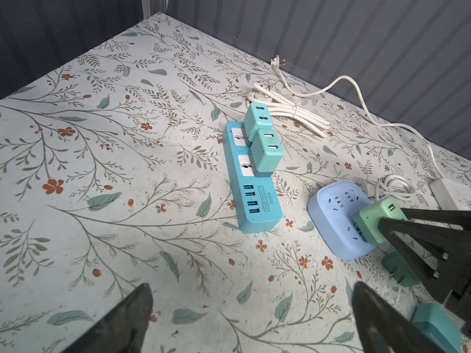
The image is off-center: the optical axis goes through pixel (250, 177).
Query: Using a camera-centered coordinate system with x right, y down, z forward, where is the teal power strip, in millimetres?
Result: (8, 33, 244)
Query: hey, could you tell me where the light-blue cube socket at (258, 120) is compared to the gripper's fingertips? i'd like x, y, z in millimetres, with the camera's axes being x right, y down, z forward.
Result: (9, -122, 167)
